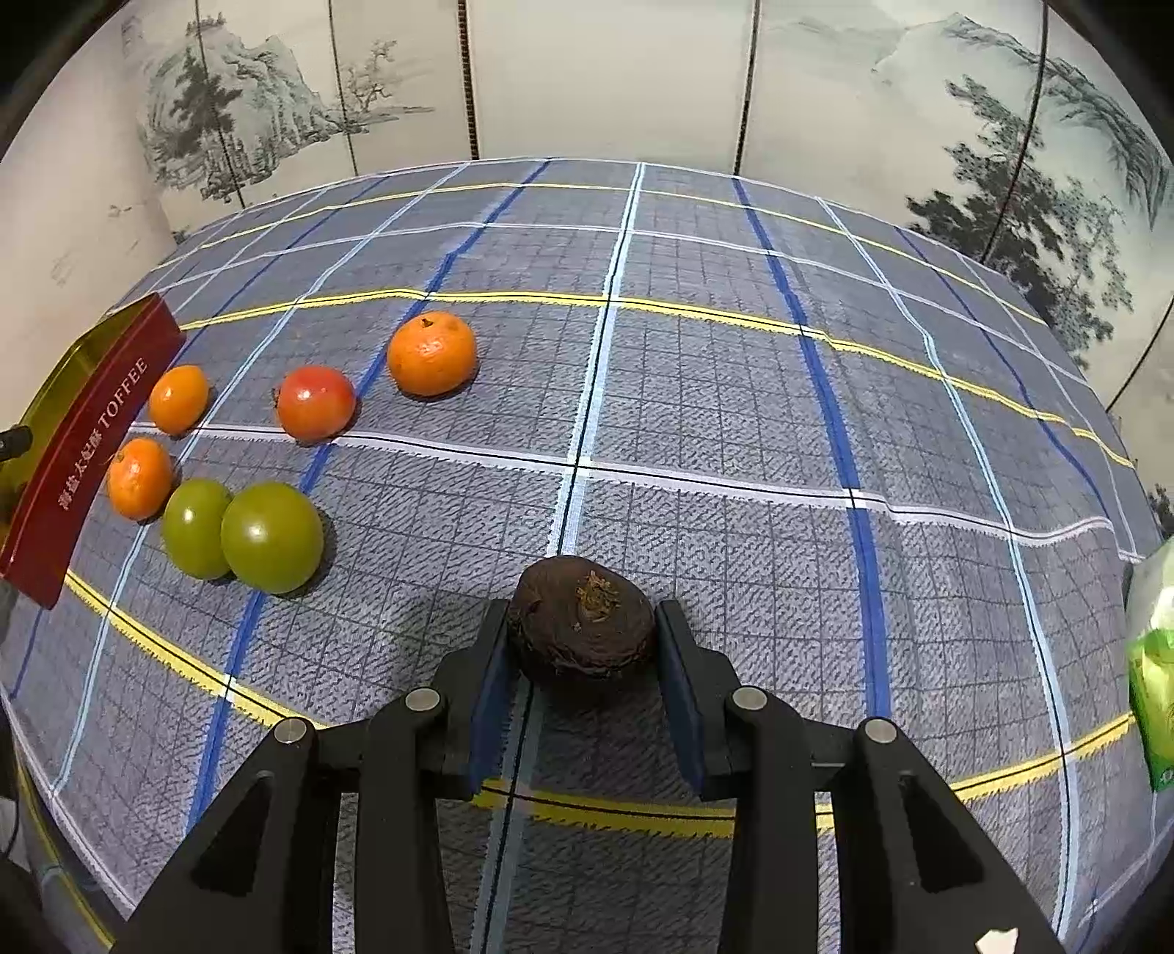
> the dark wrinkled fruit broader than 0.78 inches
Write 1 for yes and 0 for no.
1
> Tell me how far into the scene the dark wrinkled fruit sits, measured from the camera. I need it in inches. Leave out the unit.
4.1
